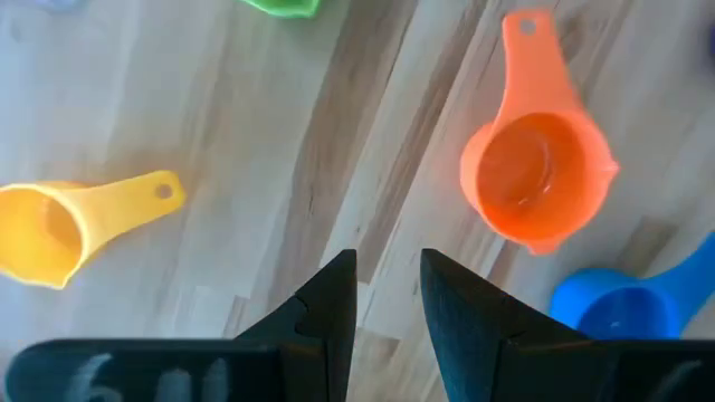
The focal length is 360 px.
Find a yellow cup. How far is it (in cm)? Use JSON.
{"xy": [83, 217], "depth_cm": 23.5}
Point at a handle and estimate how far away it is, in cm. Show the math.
Position in the image: (123, 204)
Edge pixels: (82, 217), (174, 175)
Size in pixels = sqrt((174 - 82)^2 + (217 - 175)^2) = 101 px
Actual size: about 6.3 cm
Distance from the camera = focal length * actual size / size in pixels = 360 * 6.3 / 101 = 22.5 cm
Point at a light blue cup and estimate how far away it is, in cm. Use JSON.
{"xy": [615, 306], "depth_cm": 29.3}
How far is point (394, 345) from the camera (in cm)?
30.9
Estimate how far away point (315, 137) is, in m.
0.267
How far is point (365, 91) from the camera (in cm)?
26.0
